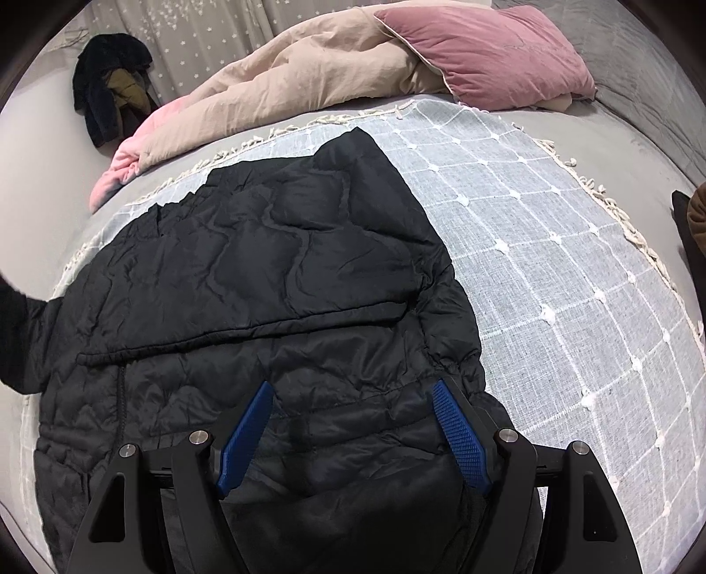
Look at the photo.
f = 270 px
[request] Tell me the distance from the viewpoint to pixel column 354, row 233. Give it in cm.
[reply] 19.7 cm.
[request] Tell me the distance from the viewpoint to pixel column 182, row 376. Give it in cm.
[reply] 16.3 cm.
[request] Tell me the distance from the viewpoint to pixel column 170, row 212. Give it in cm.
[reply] 32.3 cm.
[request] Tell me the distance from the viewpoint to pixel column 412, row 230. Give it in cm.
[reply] 18.9 cm.
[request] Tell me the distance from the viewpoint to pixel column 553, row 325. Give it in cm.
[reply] 16.7 cm.
